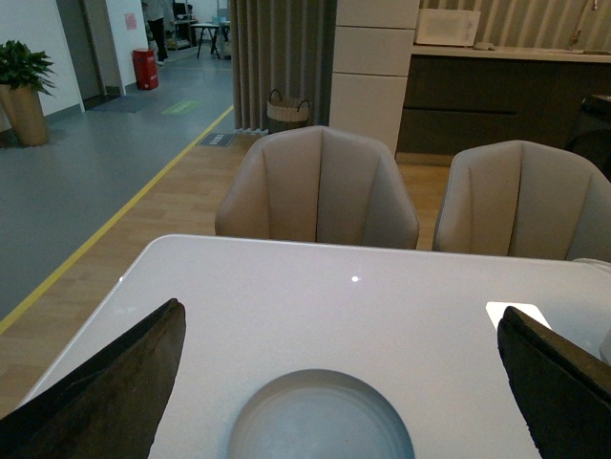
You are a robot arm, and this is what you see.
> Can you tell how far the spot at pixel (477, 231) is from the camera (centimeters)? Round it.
93 centimeters
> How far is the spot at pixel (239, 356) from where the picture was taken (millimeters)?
543 millimeters
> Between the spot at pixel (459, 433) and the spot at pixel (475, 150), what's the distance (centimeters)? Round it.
67 centimeters
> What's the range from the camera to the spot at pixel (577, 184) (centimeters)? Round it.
87 centimeters
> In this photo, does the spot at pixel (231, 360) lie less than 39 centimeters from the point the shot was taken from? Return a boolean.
False
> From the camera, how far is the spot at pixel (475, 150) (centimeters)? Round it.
90 centimeters
